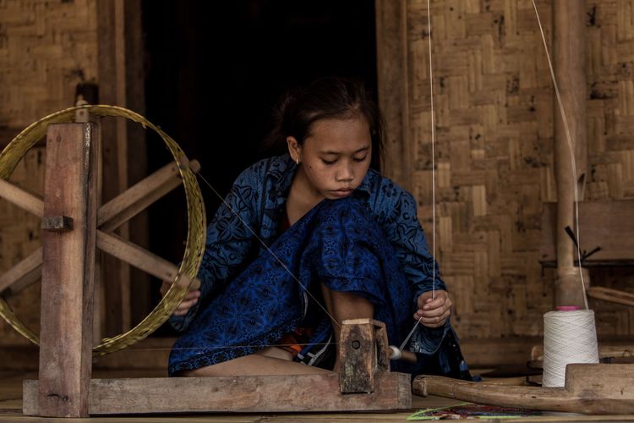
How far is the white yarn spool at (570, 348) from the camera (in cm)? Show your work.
Endpoints: (562, 310), (562, 387)
Actual size ≈ 18.9 cm
Apparent size = 387 − 310 = 77 px
Focal length ≈ 1030 px
Depth = focal length × actual size / apparent size = 1030 × 18.9 / 77 = 252.8 cm
